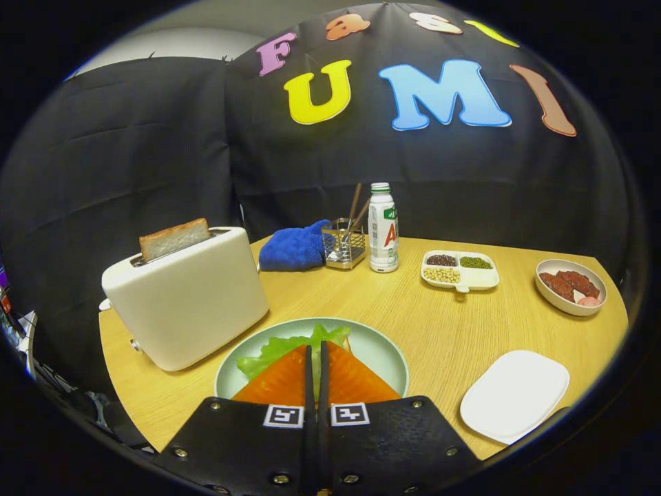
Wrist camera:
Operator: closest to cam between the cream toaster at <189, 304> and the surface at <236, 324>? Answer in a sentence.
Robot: Of the cream toaster at <189, 304> and the surface at <236, 324>, the camera is closer to the cream toaster at <189, 304>.
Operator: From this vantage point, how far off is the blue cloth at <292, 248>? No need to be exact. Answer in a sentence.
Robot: The distance from the camera to the blue cloth at <292, 248> is 54 centimetres.
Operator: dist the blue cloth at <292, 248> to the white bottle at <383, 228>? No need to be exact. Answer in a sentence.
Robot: The distance of the blue cloth at <292, 248> from the white bottle at <383, 228> is about 23 centimetres.
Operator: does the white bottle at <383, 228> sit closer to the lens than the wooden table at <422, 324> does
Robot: nope
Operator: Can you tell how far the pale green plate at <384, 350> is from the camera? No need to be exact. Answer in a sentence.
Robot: The distance between the lens and the pale green plate at <384, 350> is 23 centimetres.
